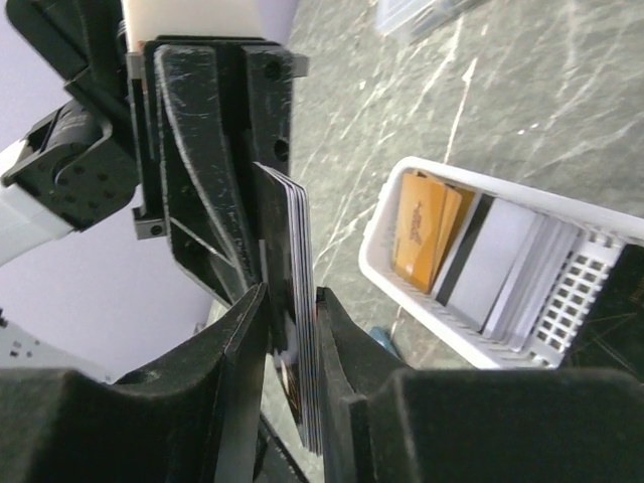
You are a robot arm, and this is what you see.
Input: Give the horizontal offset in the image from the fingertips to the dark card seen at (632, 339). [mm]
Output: right 167
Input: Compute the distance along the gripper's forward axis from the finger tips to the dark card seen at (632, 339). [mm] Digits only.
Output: 19
